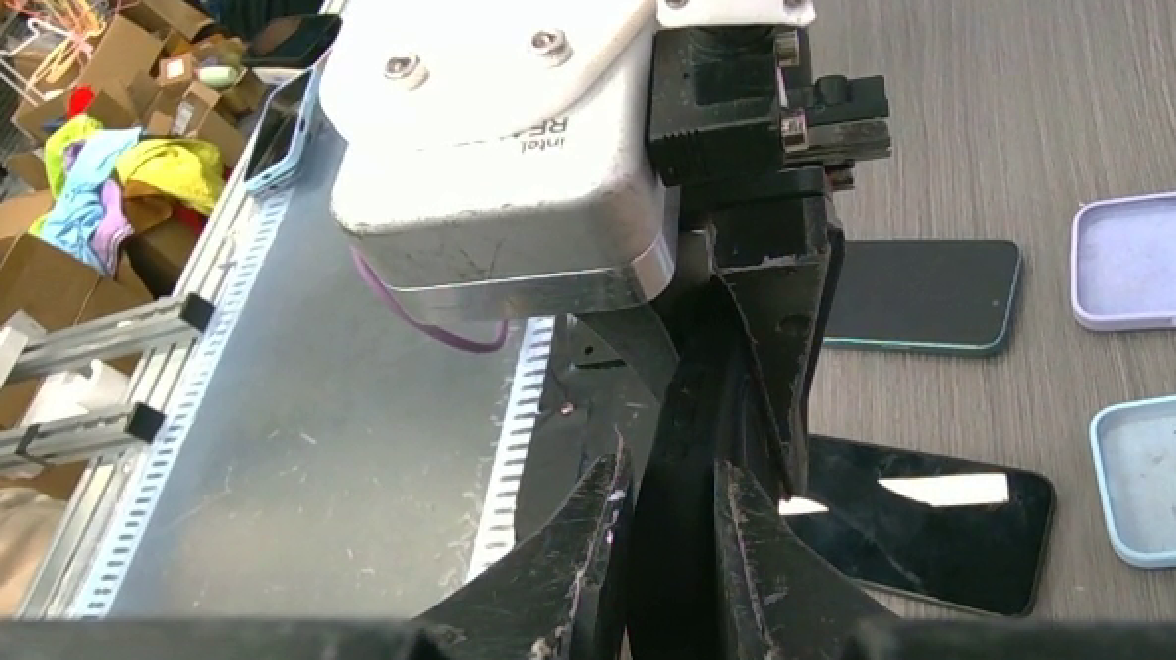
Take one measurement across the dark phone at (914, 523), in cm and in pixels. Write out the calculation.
True size ≈ 6.9 cm
Edge pixels: (901, 592), (929, 454)
Size in the image = √((929 − 901)² + (592 − 454)²) = 141 px
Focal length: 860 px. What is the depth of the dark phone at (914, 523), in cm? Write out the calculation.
Distance = focal length × true size ÷ size in the image = 860 × 6.9 ÷ 141 = 42.1 cm
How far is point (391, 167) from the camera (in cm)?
10.6
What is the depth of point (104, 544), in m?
0.682
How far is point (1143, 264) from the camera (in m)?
0.427
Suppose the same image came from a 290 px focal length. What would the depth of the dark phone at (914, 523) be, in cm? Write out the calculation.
Distance = focal length × true size ÷ size in the image = 290 × 6.9 ÷ 141 = 14.2 cm
